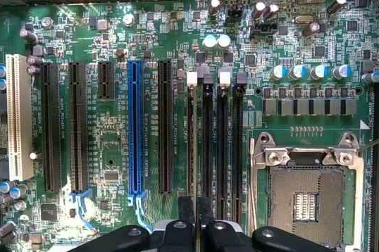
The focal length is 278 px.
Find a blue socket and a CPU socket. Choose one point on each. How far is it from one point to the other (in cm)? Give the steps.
Blue socket: at (134, 127), depth: about 18.7 cm
CPU socket: at (306, 201), depth: about 18.8 cm
Gap in the image plane: about 12.7 cm
Depth gap = 18.8 - 18.7 = 0.1 cm
Straight-line distance = sqrt(gap in the image plane^2 + depth gap^2) = sqrt(12.7^2 + 0.1^2) = 12.7 cm
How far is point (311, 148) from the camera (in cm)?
18.6
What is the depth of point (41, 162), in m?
0.199
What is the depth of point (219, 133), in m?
0.187
